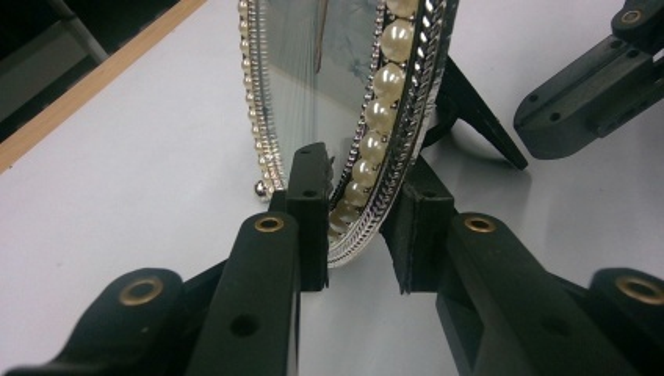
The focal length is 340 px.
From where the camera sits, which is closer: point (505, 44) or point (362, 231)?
point (362, 231)

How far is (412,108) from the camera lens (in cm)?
7.3

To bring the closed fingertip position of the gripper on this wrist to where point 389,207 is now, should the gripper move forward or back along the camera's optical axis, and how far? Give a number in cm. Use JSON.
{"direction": "back", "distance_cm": 2.1}

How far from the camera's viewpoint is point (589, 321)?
0.052m

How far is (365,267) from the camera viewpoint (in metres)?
0.153

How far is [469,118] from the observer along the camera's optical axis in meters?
0.153

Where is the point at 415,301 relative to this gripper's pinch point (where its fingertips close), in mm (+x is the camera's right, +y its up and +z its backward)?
(29, -51, -31)

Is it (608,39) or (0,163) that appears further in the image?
(0,163)

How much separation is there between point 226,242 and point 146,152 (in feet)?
0.371

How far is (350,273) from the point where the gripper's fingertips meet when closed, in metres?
0.062

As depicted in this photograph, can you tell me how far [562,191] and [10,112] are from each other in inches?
74.91

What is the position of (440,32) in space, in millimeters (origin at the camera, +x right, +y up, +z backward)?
(22, 31, -67)

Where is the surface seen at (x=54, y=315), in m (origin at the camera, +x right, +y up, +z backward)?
(-0.141, -0.065, -0.171)

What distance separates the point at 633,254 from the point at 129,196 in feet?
0.858

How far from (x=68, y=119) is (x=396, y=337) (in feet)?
1.068

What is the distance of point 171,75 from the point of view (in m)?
0.305

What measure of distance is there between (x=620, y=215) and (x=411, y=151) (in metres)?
0.125

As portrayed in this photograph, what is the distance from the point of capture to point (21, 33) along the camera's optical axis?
55.32 inches

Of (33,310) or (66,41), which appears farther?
(66,41)

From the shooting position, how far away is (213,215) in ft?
0.626

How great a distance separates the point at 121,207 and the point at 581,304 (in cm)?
23.1

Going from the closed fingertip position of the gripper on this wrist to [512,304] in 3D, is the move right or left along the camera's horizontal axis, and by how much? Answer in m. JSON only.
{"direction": "right", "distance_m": 0.025}

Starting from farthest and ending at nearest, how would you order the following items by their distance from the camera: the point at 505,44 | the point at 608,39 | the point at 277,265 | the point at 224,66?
the point at 224,66 → the point at 505,44 → the point at 608,39 → the point at 277,265

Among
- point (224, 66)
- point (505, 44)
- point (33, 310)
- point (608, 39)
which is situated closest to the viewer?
point (608, 39)

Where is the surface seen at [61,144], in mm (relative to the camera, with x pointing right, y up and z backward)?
(-217, 35, -271)

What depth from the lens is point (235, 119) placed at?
24.3 centimetres

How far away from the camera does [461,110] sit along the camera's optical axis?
15.4 cm
